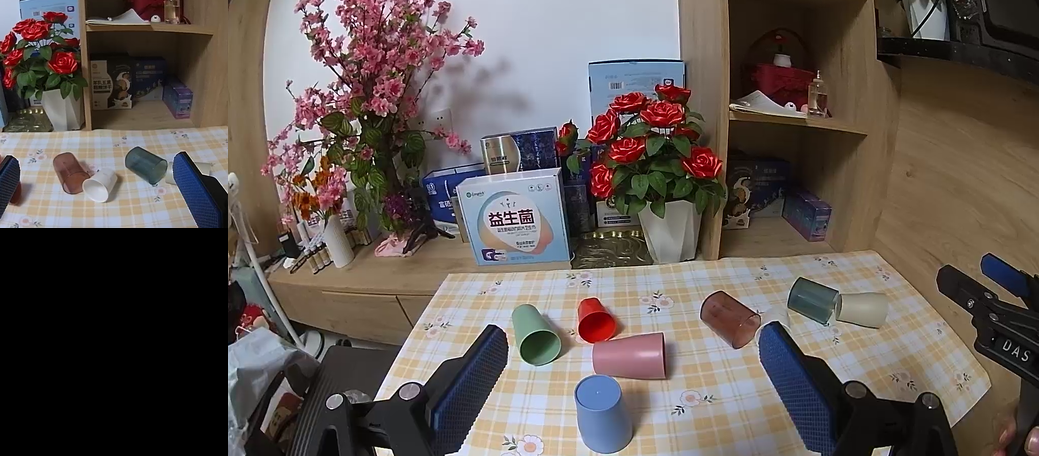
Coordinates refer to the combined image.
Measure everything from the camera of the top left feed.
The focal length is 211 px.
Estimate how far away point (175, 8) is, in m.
0.615
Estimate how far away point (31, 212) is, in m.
0.414
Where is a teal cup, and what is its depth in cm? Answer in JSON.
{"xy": [145, 164], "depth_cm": 47.7}
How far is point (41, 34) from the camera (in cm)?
51.7
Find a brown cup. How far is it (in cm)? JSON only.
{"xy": [69, 172], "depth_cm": 45.1}
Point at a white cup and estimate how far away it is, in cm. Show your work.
Position in the image: (101, 184)
Opposite edges: (88, 178), (112, 190)
Apparent span = sqrt((112 - 88)^2 + (190 - 178)^2) = 27 px
Real span ≈ 5.7 cm
Distance = focal length * real span / apparent span = 211 * 5.7 / 27 = 44.5 cm
